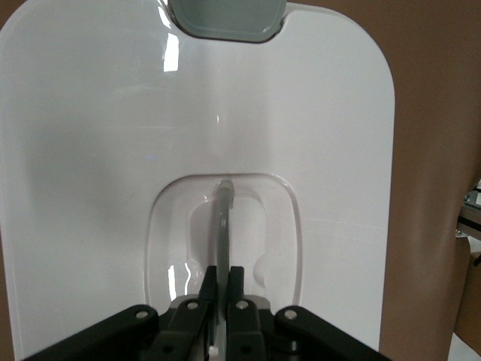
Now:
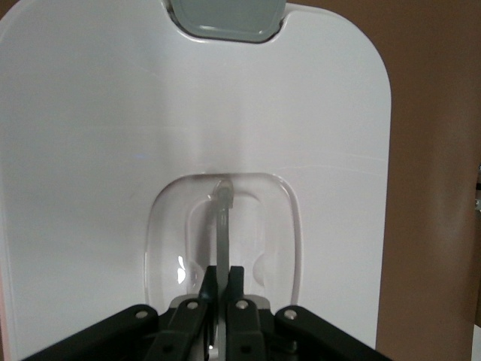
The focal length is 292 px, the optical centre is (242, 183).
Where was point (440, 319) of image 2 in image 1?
[414, 328]
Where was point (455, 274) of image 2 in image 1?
[433, 292]
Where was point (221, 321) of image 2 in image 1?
moved
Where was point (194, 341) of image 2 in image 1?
on the gripper
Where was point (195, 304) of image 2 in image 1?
on the gripper
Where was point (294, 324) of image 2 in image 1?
on the gripper
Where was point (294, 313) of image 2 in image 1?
on the gripper
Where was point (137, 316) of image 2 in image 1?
on the gripper
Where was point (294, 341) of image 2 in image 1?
on the gripper
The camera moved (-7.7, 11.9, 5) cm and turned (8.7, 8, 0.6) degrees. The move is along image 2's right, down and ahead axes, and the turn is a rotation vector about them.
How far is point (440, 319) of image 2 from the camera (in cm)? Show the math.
Match in image 1: (414, 328)
Lens distortion: small
With the camera's turn undone = (414, 328) rotated by (-8.7, -8, -0.6) degrees = (377, 373)
Parallax in x = 377 − 440 = -63 px
Pixels from centre = 377 − 242 = 135 px
Depth = (focal length × move right − pixels from centre × move ahead) / parallax = (292 × (-7.7) − 135 × 5) / (-63) = (-2248.4 − 675) / (-63) = -2923.4 / (-63) = 46.4 cm
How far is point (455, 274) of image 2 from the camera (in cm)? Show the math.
Match in image 1: (433, 292)
Lens distortion: small
With the camera's turn undone = (433, 292) rotated by (-8.7, -8, -0.6) degrees = (391, 333)
Parallax in x = 391 − 455 = -64 px
Pixels from centre = 391 − 242 = 149 px
Depth = (focal length × move right − pixels from centre × move ahead) / parallax = (292 × (-7.7) − 149 × 5) / (-64) = (-2248.4 − 745) / (-64) = -2993.4 / (-64) = 46.8 cm
